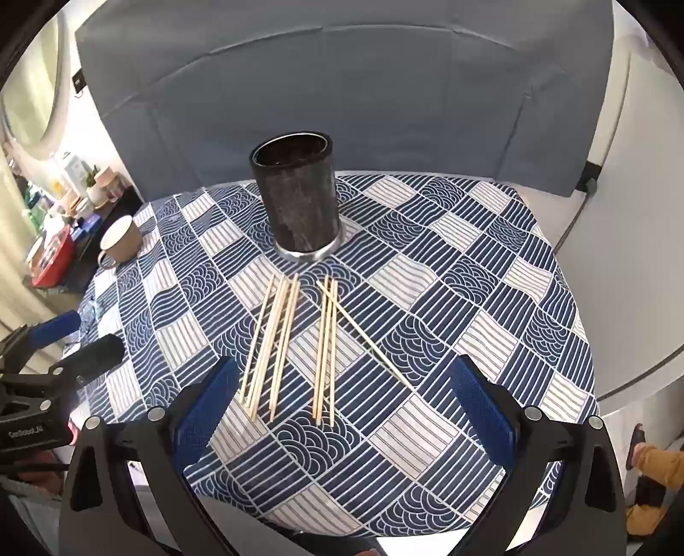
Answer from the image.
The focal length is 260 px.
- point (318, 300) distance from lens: 14.1 inches
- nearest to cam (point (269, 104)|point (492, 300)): point (492, 300)
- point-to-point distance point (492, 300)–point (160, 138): 29.3 inches
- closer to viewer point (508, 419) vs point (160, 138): point (508, 419)
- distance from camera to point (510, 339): 11.6 inches
